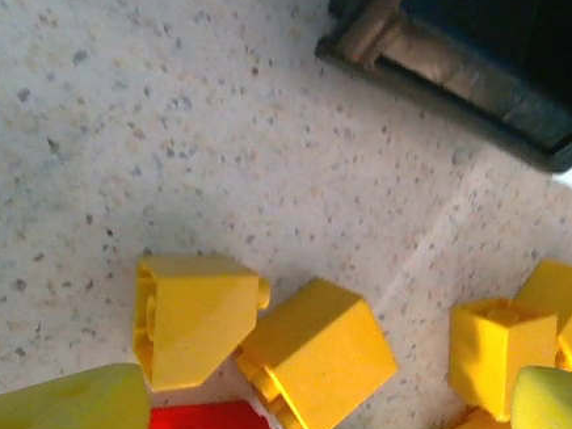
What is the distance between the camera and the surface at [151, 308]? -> 15 cm
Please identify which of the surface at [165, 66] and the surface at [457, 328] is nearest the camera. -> the surface at [165, 66]
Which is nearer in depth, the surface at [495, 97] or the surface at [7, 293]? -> the surface at [7, 293]
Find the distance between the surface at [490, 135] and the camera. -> 18 cm
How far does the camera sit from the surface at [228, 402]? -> 18 cm
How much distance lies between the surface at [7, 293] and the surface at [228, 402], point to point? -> 8 cm
